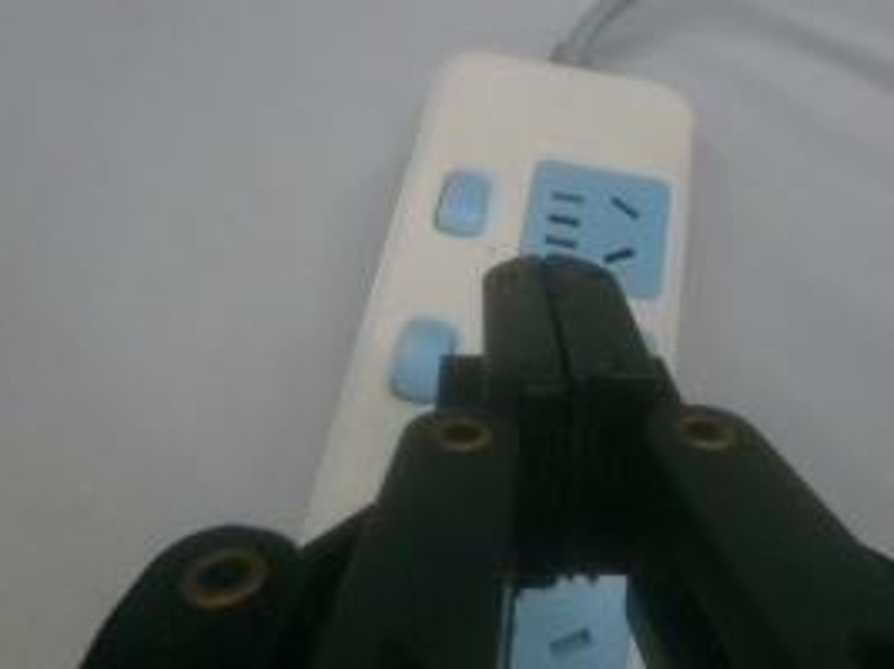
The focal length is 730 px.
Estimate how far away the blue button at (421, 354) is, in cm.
15.9
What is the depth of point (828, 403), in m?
0.192
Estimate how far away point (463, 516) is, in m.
0.061
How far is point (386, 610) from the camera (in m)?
0.051
